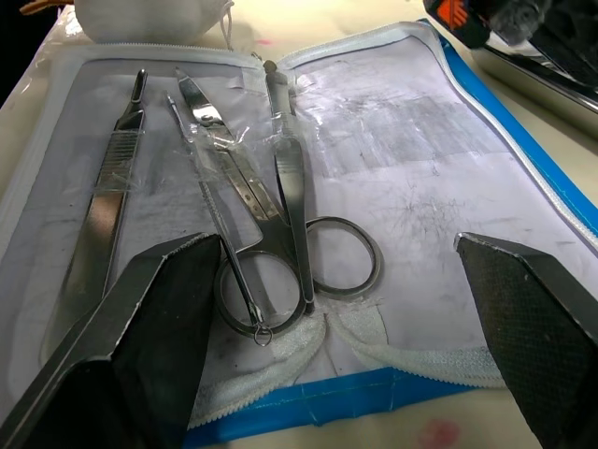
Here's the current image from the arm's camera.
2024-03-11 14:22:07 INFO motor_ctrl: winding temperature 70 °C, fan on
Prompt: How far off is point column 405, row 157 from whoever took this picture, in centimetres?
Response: 12.4

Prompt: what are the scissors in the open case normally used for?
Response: they're normally used for cutting things.

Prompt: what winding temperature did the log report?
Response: the log reported a winding temperature of 70 °C.

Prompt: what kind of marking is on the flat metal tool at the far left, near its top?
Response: a row of ridges

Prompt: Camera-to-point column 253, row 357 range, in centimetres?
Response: 8.5

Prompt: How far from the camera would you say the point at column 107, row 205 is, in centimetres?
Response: 10.6

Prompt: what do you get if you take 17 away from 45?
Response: 28

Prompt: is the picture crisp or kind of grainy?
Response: it's a bit grainy and soft, especially toward the edges.

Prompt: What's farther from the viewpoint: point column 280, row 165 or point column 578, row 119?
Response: point column 578, row 119

